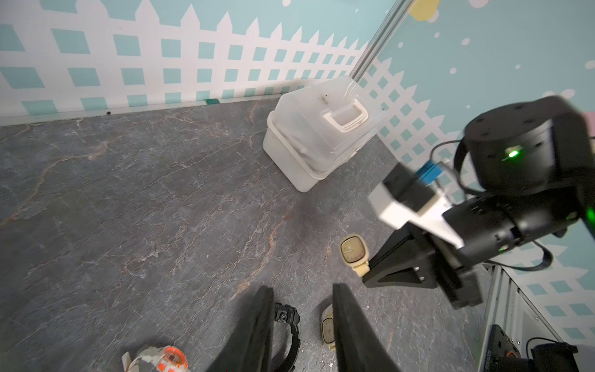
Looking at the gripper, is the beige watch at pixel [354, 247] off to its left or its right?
right
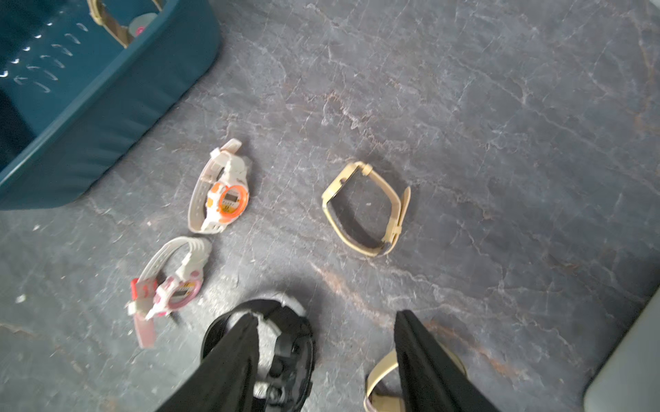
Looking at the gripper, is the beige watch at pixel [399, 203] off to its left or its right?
right
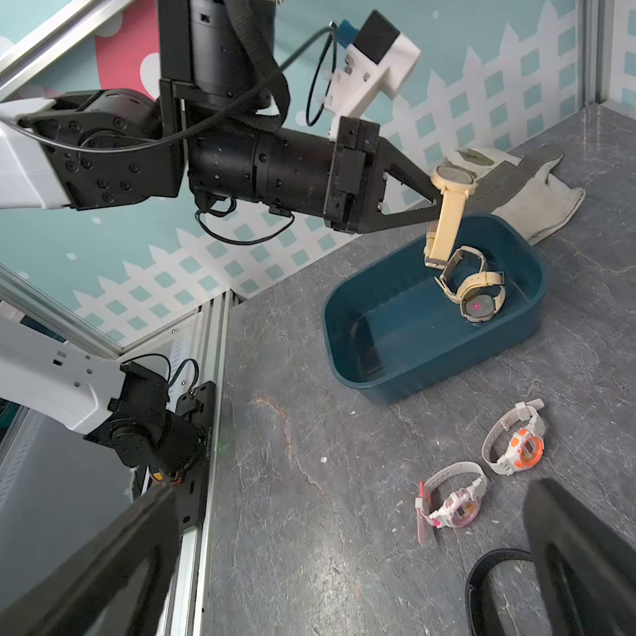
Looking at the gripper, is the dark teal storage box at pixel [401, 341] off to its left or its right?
right
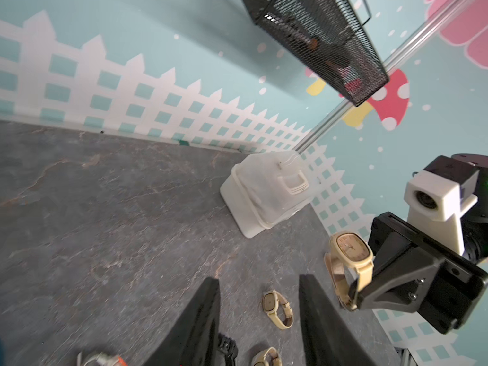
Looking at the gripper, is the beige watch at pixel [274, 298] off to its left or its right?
right
